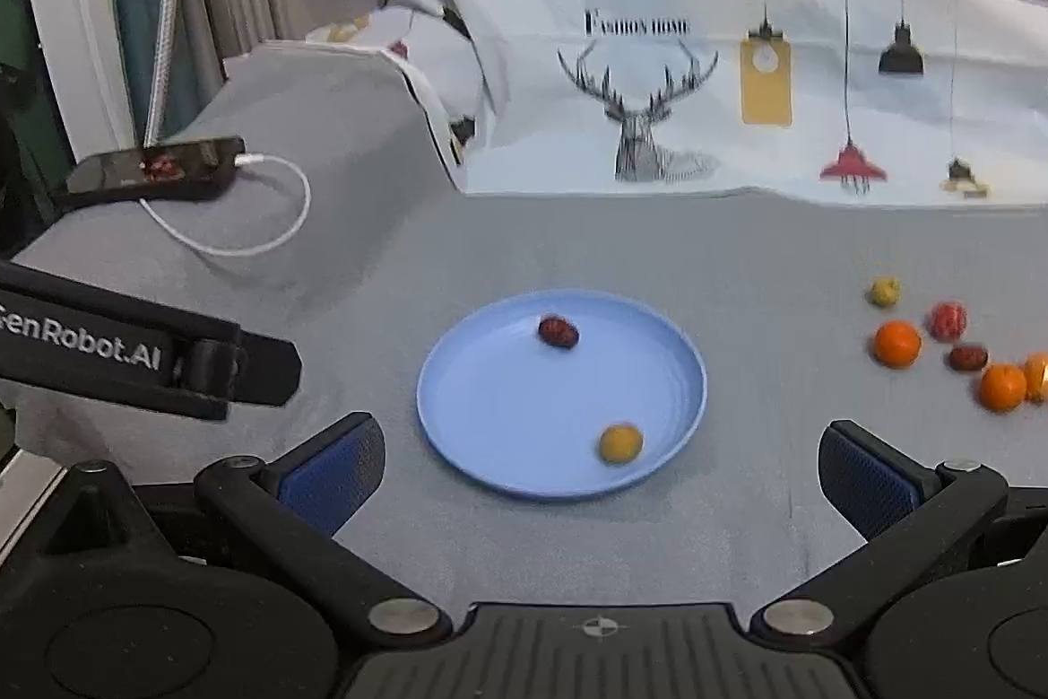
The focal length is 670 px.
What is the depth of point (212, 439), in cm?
34.6
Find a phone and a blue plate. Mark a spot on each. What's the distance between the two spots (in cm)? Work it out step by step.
Phone: at (161, 170), depth ~ 42.4 cm
Blue plate: at (484, 426), depth ~ 45.1 cm
Offset across the image ~ 31.0 cm
Depth offset = 45.1 - 42.4 = 2.7 cm
Distance = sqrt(offset across the image**2 + depth offset**2) = sqrt(31.0**2 + 2.7**2) = 31.1 cm
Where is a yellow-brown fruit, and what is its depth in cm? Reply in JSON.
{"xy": [620, 444], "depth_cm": 41.9}
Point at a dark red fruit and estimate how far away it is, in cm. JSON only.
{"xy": [558, 332], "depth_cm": 51.5}
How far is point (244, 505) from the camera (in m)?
0.074
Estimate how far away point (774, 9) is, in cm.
74.2
